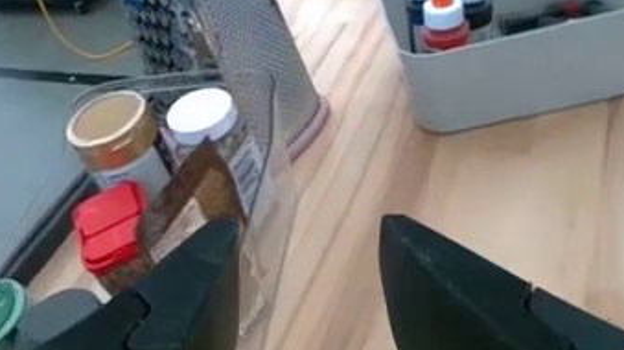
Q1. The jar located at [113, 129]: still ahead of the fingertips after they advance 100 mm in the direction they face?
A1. Yes.

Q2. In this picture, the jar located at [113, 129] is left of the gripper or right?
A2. Left.

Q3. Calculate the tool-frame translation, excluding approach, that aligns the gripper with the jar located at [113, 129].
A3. 108 mm left, 73 mm down.

